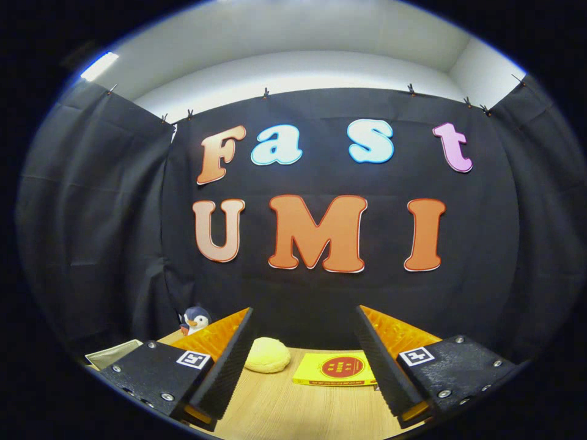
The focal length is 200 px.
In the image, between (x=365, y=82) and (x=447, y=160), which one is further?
(x=365, y=82)

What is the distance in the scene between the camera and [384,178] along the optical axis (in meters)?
0.654

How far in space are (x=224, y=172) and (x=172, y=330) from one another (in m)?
1.057

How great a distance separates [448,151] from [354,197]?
47.1 cm

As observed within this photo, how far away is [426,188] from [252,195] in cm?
67.5

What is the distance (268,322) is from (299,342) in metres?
0.170

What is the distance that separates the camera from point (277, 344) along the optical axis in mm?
511

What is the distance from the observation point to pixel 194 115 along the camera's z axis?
1000 mm

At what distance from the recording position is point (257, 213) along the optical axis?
2.605 feet

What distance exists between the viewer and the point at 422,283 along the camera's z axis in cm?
58.4

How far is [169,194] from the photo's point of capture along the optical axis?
95.2cm

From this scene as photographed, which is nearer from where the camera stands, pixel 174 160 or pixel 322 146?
pixel 322 146

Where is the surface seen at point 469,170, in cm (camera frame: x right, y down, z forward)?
(69.2, -24.2, 54.5)

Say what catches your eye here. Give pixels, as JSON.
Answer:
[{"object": "bright strip lamp", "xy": [98, 65]}, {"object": "pale ceiling", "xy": [300, 43]}, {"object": "wooden table", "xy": [300, 409]}]

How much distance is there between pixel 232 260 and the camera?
2.693 ft

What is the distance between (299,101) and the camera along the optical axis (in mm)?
784

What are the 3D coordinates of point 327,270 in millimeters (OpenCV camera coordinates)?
(121, 209, 695)

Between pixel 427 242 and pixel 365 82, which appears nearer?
pixel 427 242
